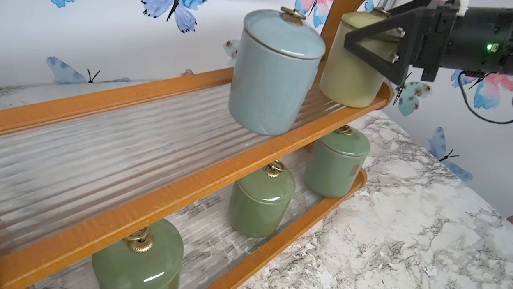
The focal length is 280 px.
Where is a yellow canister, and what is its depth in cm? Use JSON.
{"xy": [350, 82], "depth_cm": 34.4}
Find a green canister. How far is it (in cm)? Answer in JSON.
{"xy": [136, 267], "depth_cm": 22.1}
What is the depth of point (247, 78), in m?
0.26
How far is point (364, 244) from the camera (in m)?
0.43
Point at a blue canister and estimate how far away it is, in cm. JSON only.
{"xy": [281, 48], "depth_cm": 22.9}
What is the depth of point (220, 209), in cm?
40.3
